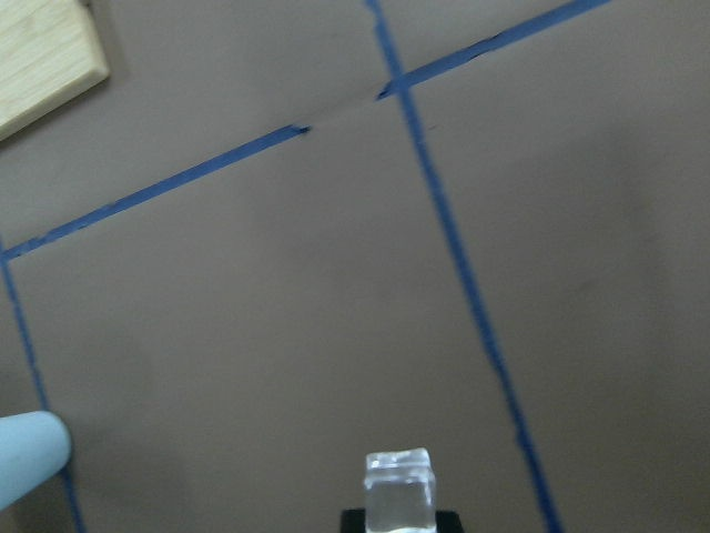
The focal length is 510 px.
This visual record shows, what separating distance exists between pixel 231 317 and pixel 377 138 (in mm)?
177

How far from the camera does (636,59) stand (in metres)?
0.314

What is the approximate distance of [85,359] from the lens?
0.446 m

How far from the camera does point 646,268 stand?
31.7cm

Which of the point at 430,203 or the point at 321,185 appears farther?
the point at 321,185

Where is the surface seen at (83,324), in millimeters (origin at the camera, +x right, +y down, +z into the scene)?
(-236, 52, 445)

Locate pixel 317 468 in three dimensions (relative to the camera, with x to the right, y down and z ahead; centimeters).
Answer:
(-2.9, 15.3, 38.6)

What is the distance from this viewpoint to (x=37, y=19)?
0.427 metres

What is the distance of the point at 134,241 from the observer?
42.5 cm

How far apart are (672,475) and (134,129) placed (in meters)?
0.460

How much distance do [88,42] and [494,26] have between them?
319 mm

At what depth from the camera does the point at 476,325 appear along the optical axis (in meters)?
0.347

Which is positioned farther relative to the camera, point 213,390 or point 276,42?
point 213,390

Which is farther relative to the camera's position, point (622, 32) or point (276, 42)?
point (276, 42)

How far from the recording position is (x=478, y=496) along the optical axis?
35.1 cm

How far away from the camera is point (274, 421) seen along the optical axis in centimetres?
39.5

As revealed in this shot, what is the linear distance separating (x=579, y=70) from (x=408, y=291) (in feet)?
0.588
